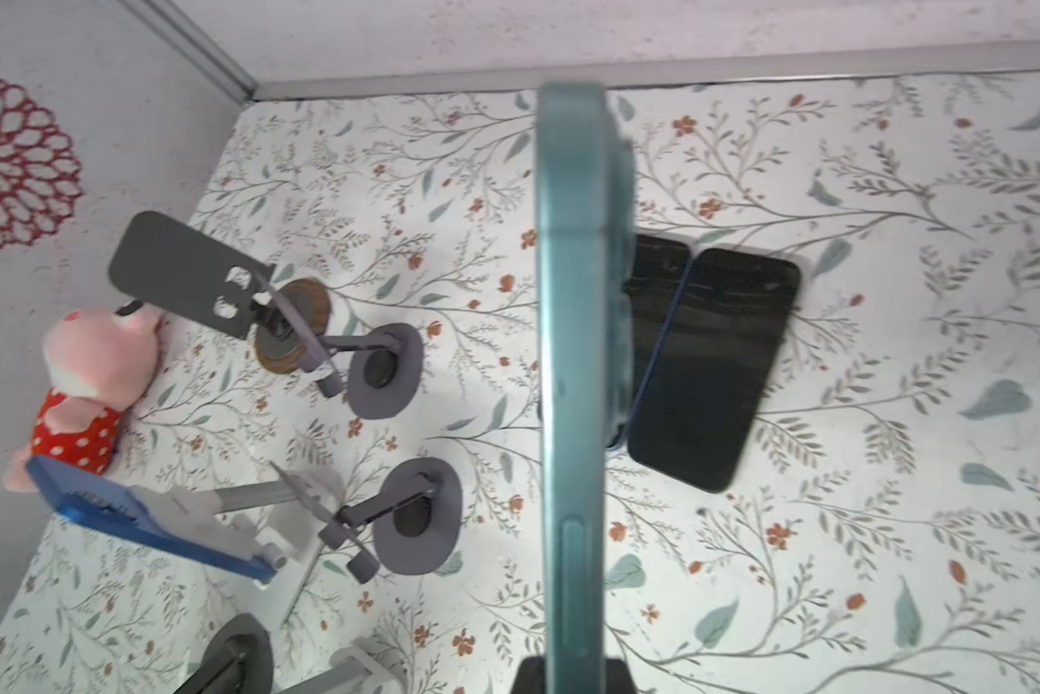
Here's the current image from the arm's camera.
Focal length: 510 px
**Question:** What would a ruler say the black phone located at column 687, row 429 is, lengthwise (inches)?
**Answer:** Around 5.7in long.

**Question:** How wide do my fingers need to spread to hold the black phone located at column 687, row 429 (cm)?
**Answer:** roughly 7.2cm

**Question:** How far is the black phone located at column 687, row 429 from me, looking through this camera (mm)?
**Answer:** I'd estimate 320mm.

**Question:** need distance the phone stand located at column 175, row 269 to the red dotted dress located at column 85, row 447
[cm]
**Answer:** They're about 25.7cm apart.

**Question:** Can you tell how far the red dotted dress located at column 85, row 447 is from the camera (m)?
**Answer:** Roughly 0.520m.

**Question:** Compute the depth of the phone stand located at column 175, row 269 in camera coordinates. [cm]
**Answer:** The camera is 41.0cm from the phone stand located at column 175, row 269.

